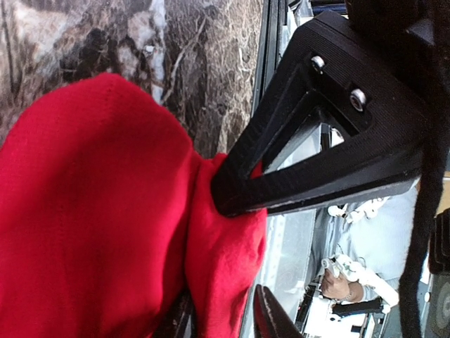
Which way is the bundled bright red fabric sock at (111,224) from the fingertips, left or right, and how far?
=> Roughly 3.0cm left for the bundled bright red fabric sock at (111,224).
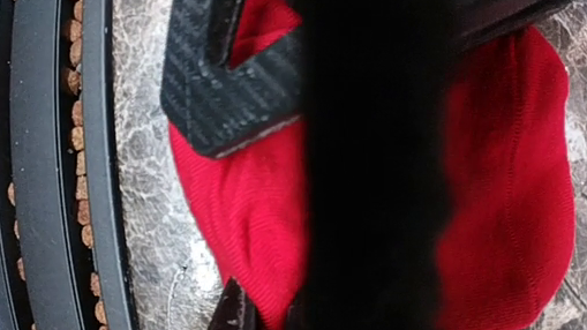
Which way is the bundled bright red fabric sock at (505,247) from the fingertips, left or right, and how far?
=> Roughly 6.0cm right for the bundled bright red fabric sock at (505,247).
